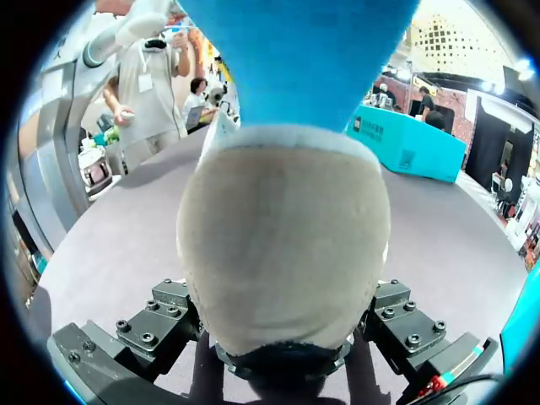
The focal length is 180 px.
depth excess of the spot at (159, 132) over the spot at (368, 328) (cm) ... 63.3
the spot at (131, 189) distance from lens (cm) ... 24.8
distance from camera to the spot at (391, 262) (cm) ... 15.0
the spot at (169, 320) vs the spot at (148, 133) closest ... spot at (169, 320)
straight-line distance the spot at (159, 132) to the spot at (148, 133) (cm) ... 6.4
